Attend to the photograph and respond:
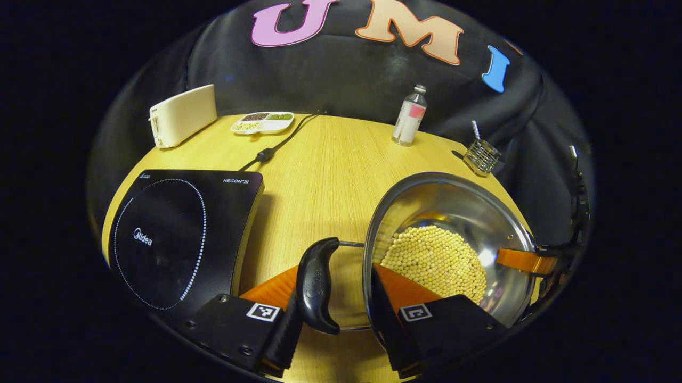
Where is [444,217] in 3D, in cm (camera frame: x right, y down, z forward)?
(14.8, 3.5, 21.0)

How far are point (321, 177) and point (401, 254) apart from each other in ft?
0.574

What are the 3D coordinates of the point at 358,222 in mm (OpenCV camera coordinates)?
(23, 39, 219)

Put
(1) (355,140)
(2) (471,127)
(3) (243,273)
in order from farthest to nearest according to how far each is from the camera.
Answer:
(2) (471,127) → (1) (355,140) → (3) (243,273)

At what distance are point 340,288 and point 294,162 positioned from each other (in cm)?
23.7

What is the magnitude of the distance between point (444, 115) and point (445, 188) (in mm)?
490

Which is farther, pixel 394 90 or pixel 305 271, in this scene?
pixel 394 90

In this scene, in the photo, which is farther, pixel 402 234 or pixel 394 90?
pixel 394 90

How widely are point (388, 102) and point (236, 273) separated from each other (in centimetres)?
59.3

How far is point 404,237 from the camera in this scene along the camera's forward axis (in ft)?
0.641

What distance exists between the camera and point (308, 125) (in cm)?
41.1

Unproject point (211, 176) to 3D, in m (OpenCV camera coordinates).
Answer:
(-0.159, -0.027, 0.164)

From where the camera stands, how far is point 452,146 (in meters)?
0.490

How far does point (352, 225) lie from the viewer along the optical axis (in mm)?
214

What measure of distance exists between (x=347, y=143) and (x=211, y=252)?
0.340m

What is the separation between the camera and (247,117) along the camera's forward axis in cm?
38.7

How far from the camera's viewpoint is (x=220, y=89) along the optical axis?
0.391 m

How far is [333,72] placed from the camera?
1.280 ft

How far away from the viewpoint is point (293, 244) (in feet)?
0.596

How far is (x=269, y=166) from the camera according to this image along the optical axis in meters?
0.272

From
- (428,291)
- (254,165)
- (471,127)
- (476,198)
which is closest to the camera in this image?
(428,291)

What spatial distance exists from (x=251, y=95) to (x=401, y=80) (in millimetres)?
509

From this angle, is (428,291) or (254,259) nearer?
(428,291)
